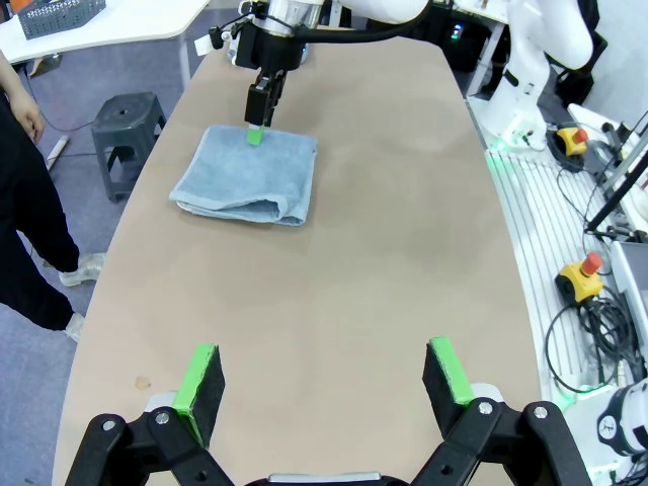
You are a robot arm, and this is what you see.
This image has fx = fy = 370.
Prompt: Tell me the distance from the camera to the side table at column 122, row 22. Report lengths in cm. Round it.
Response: 88 cm

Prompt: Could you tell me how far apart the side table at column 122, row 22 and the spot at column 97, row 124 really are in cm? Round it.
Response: 54 cm

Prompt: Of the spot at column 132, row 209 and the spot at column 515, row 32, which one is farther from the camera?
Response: The spot at column 515, row 32

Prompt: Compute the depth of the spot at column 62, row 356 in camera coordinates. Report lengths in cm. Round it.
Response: 115 cm

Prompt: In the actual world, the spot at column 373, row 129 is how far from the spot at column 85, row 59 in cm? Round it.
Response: 301 cm

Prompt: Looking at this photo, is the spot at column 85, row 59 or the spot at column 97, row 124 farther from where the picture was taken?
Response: The spot at column 85, row 59

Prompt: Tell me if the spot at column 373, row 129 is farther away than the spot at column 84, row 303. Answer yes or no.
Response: No

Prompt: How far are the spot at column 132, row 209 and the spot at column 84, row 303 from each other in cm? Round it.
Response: 110 cm

